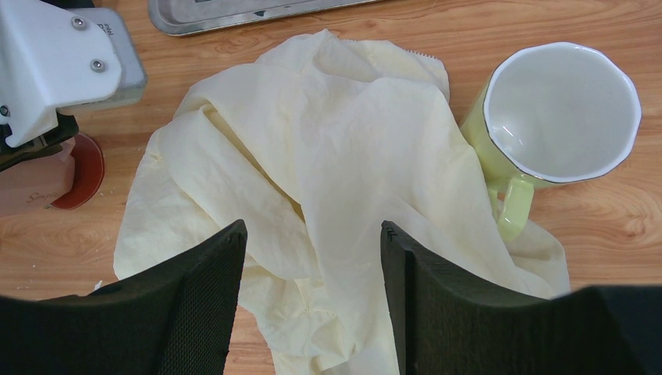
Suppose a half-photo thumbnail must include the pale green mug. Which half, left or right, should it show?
Right
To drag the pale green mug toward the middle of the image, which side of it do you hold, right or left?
Left
